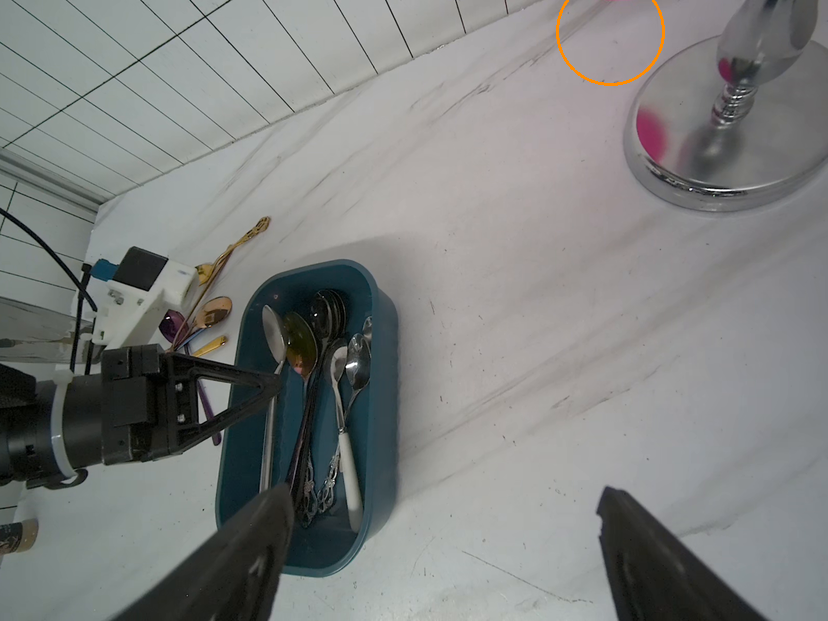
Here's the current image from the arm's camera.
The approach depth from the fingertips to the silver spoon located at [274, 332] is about two hundred fifty-seven millimetres.
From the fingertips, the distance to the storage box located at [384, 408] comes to two hundred fourteen millimetres.
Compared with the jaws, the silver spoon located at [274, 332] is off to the left.
